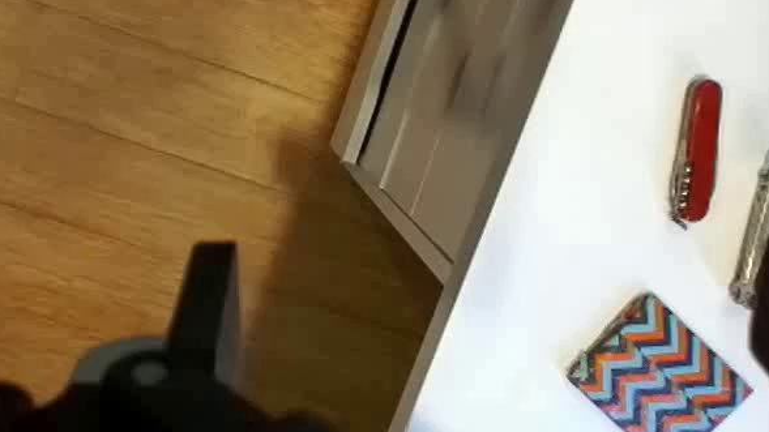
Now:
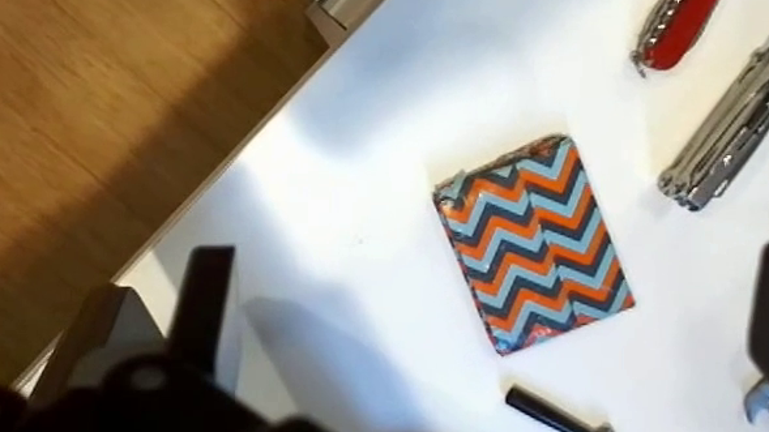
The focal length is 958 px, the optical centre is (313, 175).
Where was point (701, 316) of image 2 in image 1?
out of view
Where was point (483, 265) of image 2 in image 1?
[629, 414]
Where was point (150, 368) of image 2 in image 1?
on the gripper
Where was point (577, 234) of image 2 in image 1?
[688, 360]
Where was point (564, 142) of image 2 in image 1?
[648, 299]
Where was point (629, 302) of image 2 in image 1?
[747, 390]
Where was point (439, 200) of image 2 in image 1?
[575, 381]
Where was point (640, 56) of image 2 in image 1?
[677, 216]
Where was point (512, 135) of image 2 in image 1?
[607, 310]
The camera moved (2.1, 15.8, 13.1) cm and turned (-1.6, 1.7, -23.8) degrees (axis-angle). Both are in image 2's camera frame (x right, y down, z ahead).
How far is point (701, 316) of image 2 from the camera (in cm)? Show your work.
In image 1: out of view, so can't triangulate
Depth by eye ≈ 52.7 cm
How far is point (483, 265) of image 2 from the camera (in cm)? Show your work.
In image 1: (629, 414)
Lens distortion: small
Without the rotation = (629, 414) rotated by (1.6, -1.7, 23.8) degrees = (481, 484)
Disparity in y = 484 − 265 = 219 px
Pixels from centre = 484 − 175 = 309 px
Depth = (focal length × move down − pixels from centre × move ahead) ÷ disparity = (958 × 15.8 − 309 × 13.1) ÷ 219 = (15136.4 − 4047.9) ÷ 219 = 11088.5 ÷ 219 = 50.6 cm
